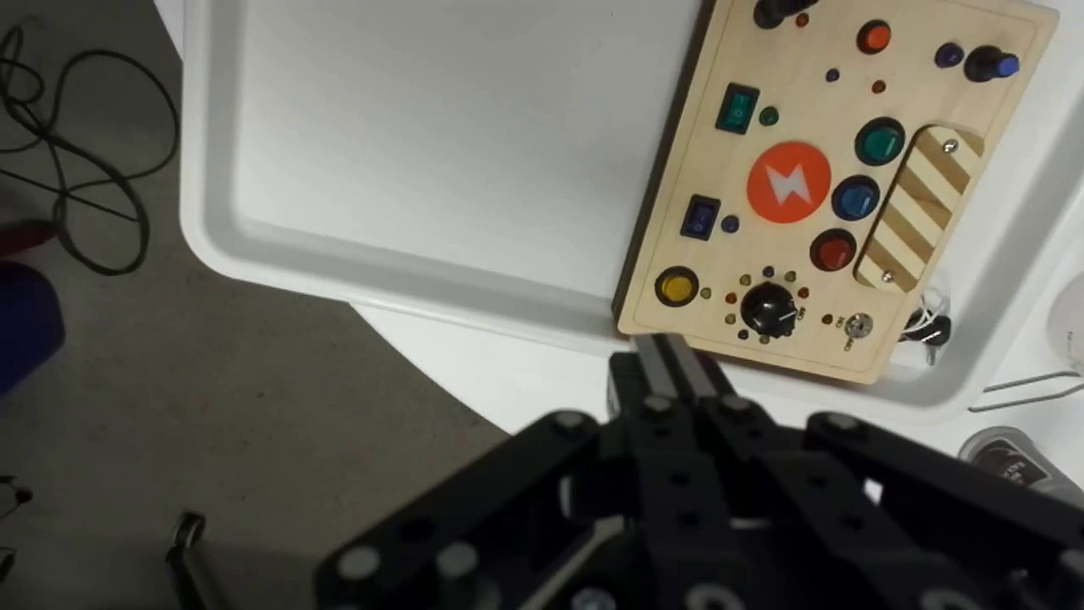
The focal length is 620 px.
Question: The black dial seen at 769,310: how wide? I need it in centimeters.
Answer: 2.8cm

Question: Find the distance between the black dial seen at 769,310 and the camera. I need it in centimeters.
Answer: 32.9cm

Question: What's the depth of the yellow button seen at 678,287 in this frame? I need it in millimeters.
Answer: 331mm

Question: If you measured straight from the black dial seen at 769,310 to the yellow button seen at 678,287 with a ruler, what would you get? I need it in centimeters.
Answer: 4.9cm

